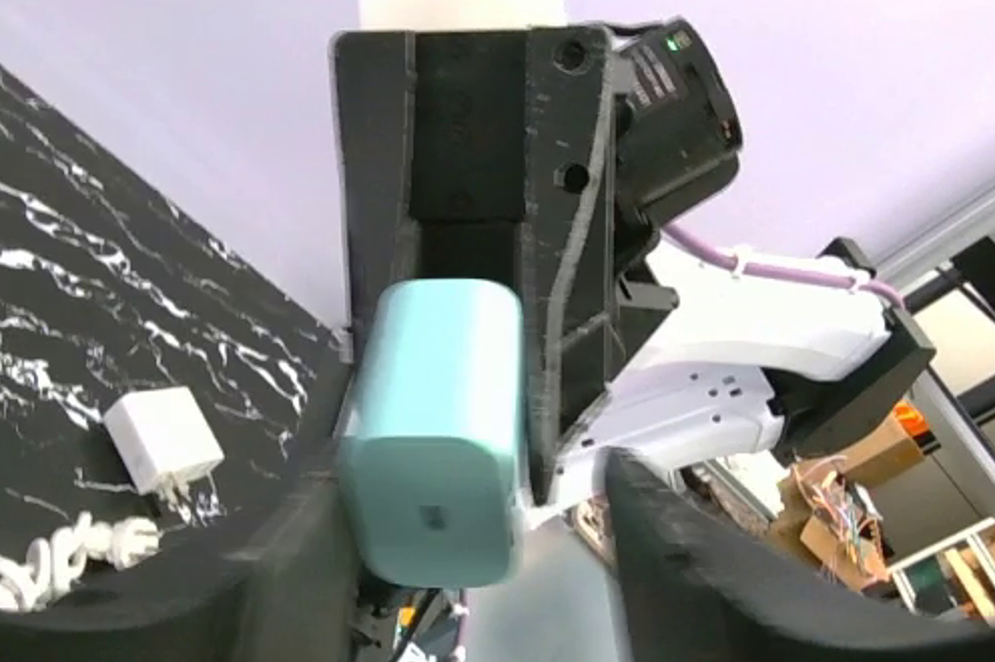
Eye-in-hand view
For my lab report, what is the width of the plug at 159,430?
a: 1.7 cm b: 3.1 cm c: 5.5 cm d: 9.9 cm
c
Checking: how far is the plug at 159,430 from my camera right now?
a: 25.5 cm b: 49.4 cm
b
